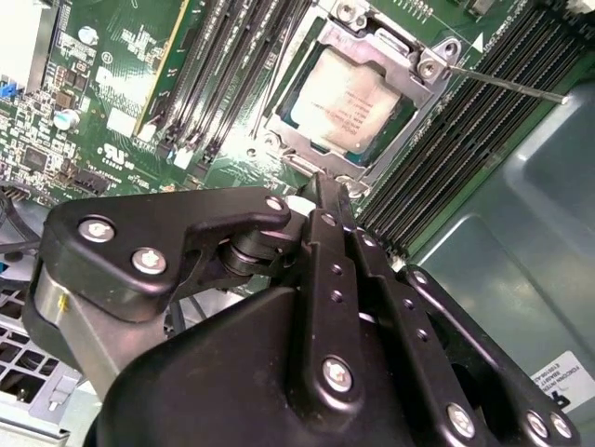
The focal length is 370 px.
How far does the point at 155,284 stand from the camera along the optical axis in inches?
2.73

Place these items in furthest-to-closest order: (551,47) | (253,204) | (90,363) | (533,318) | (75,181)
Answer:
(75,181) → (551,47) → (533,318) → (253,204) → (90,363)

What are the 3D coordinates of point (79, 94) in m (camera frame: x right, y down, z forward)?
(-0.112, -0.065, 0.188)

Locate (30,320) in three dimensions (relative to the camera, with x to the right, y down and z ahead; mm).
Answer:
(-60, 23, 82)

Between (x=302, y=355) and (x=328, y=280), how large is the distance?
2.6 cm

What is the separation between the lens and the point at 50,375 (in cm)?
21.3

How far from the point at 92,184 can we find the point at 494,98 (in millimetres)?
219

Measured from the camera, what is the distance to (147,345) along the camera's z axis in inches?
2.75

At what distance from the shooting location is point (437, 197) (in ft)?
0.689

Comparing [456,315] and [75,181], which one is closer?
[456,315]

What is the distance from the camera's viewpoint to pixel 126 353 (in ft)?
0.218

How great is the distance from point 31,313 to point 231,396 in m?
0.053

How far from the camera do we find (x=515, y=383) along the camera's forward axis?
0.302 ft

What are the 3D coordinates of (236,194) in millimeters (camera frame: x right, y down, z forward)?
(-18, -8, 112)

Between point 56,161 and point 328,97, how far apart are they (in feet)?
0.513

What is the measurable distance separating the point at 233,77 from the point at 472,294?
0.158 metres

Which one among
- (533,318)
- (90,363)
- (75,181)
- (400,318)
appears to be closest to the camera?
(90,363)

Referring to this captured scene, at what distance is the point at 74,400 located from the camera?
18.4 centimetres

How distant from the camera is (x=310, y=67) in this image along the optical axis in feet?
0.573

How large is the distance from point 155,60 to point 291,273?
0.134 m

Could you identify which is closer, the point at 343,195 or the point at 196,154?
the point at 343,195

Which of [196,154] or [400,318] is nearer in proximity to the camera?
[400,318]

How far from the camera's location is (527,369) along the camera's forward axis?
13.8cm
